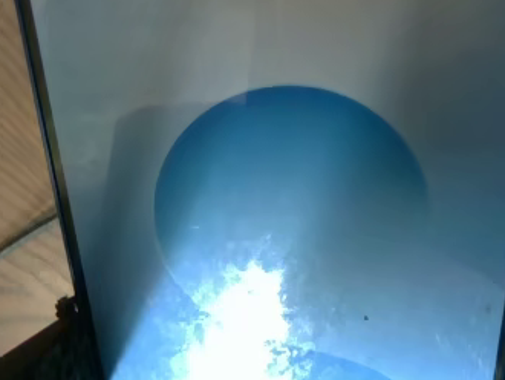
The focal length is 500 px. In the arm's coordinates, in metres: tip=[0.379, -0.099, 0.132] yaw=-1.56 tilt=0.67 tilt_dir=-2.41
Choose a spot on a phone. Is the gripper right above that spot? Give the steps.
Phone: pixel (291, 43)
Where the gripper would land: (295, 343)
Offset right in the picture: about 0.012 m
Offset up in the picture: about 0.050 m
Picture right, in the arm's axes = (cos(yaw), sin(yaw)) = (cos(-1.56), sin(-1.56)) = (0.011, -1.000)
Picture up, in the arm's axes = (-sin(yaw), cos(yaw)) = (1.000, 0.011)
Move = offset right * picture right + offset up * picture up = 0.012 * (0.011, -1.000) + 0.050 * (1.000, 0.011) = (0.050, -0.011) m
Goal = tip + move = (0.379, -0.099) + (0.050, -0.011) = (0.429, -0.110) m
Distance to move = sqrt(0.050^2 + (-0.011)^2) = 0.051 m
Lined up (within 0.02 m)? 0.051 >= 0.02, so no
